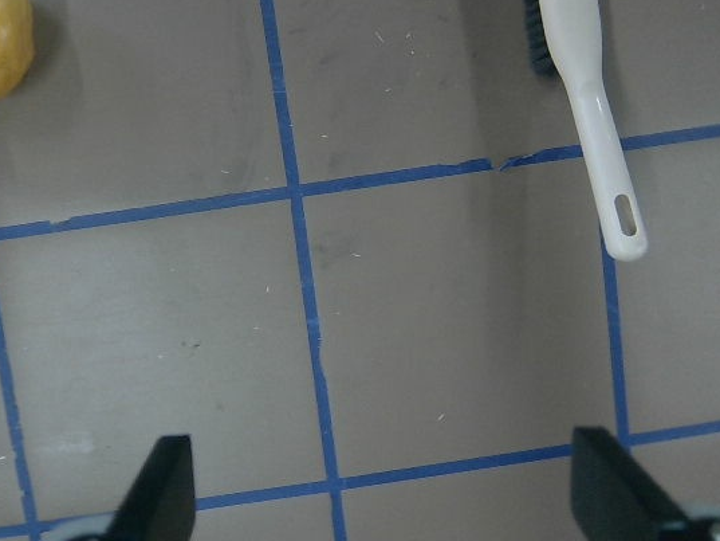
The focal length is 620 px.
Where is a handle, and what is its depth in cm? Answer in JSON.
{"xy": [621, 222], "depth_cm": 40.9}
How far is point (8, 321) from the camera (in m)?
0.483
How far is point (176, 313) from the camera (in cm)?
48.5
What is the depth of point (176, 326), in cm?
48.6
